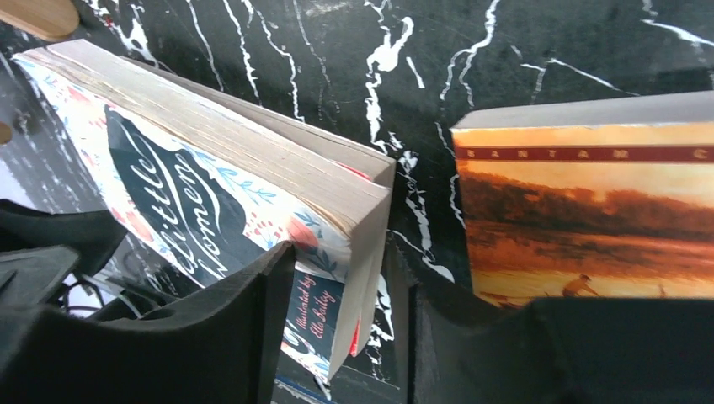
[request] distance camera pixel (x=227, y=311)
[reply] Approx. 7.7 centimeters
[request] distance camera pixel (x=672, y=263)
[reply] Approx. 9.0 centimeters
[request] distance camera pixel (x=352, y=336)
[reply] Approx. 18.7 centimeters
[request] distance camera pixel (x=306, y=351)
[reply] Approx. 19.0 centimeters
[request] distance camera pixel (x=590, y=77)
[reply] Approx. 9.7 centimeters
